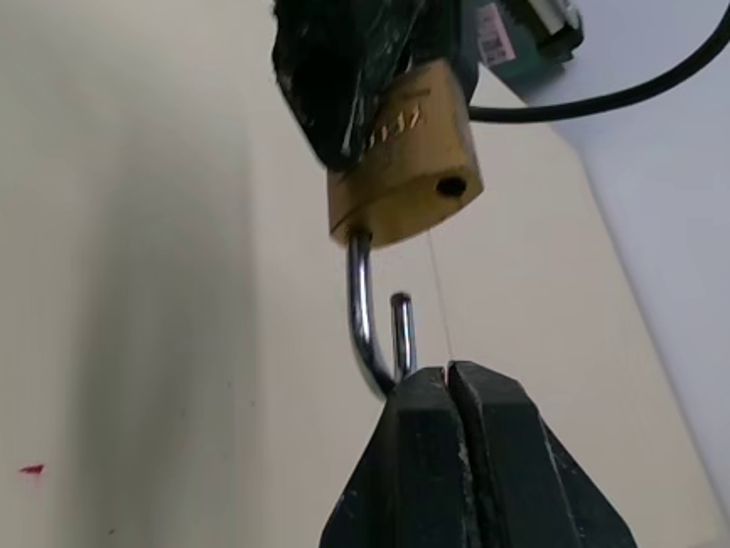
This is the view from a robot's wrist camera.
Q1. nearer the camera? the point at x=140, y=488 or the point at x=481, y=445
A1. The point at x=481, y=445.

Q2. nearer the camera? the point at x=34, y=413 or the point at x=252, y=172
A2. The point at x=34, y=413.

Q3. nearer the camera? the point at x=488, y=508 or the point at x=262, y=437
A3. The point at x=488, y=508.

